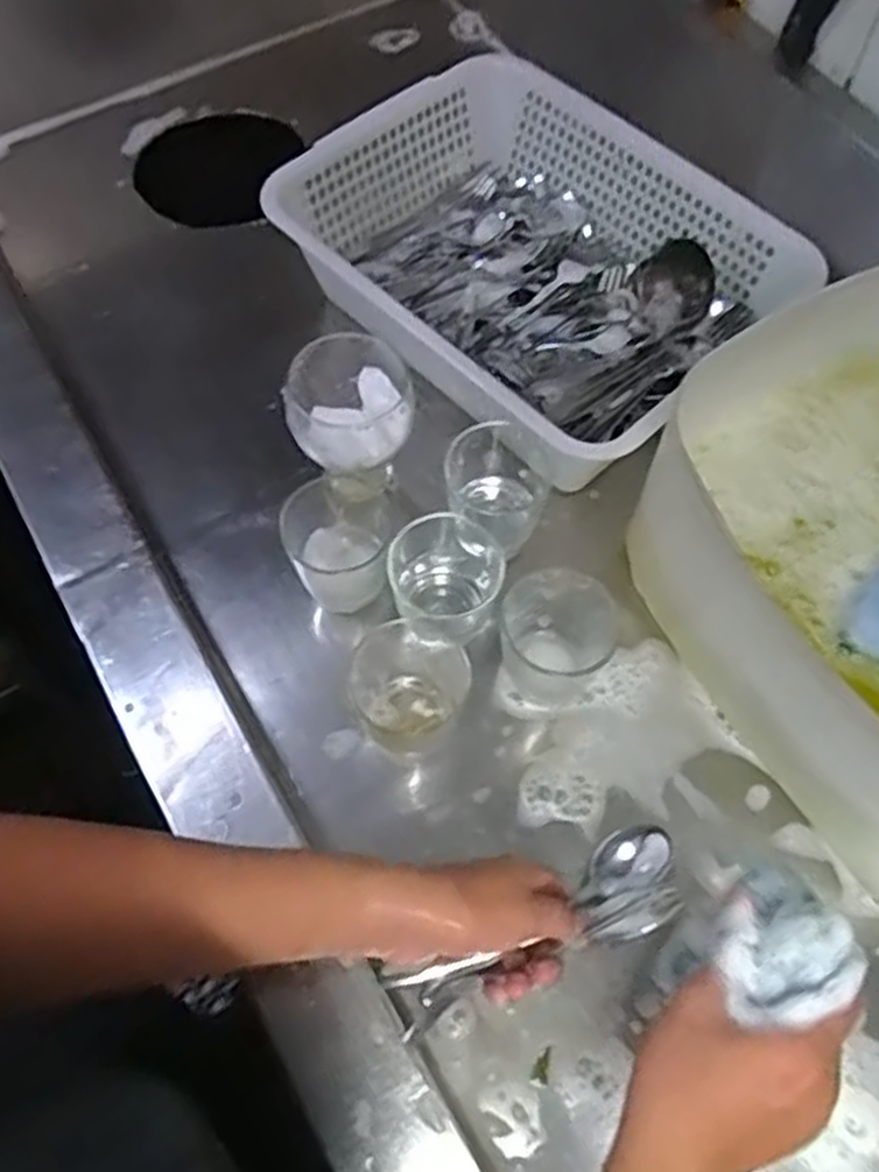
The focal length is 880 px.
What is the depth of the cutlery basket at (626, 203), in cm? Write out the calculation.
Edge pixels: (320, 138), (666, 423)
Physical span ≈ 37.3 cm
Span in pixels = √((666 - 320)² + (423 - 138)²) = 448 px
Depth = focal length · physical span / span in pixels = 880 · 37.3 / 448 = 73.3 cm
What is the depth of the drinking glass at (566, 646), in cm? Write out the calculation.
Edge pixels: (556, 568), (556, 707)
Physical span ≈ 9.8 cm
Span in pixels = 707 - 568 = 139 px
Depth = focal length · physical span / span in pixels = 880 · 9.8 / 139 = 62.0 cm
